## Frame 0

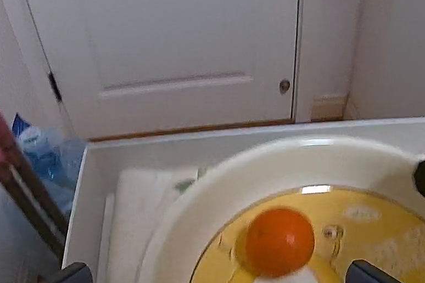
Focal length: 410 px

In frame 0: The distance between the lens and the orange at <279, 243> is 20 centimeters.
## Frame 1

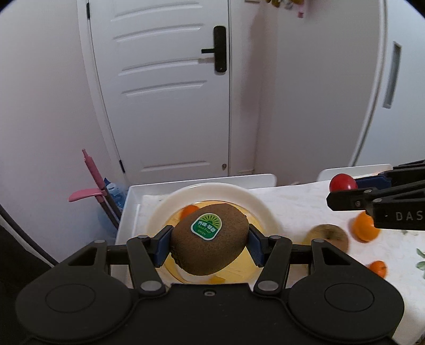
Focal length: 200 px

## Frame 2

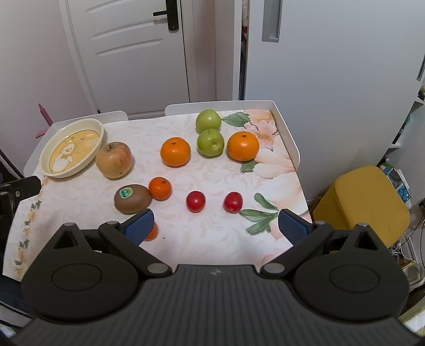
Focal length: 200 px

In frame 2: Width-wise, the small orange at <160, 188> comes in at 4 centimeters.
